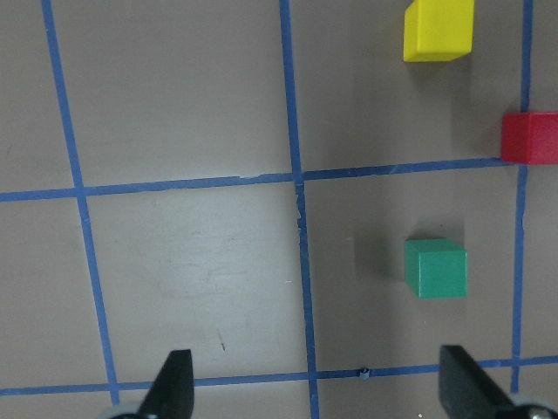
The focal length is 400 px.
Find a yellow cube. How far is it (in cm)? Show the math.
Location: (438, 25)
Edge pixels: (404, 30), (472, 30)
Apparent size = 472 − 404 = 68 px
Physical size ≈ 6.1 cm
Depth = focal length × physical size ÷ apparent size = 400 × 6.1 ÷ 68 = 35.9 cm
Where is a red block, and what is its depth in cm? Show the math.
Location: (529, 133)
Edge pixels: (529, 113), (529, 163)
Apparent size = 163 − 113 = 50 px
Physical size ≈ 4.7 cm
Depth = focal length × physical size ÷ apparent size = 400 × 4.7 ÷ 50 = 37.6 cm
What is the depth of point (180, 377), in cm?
13.0
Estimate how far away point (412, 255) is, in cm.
42.5
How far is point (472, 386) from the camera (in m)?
0.12
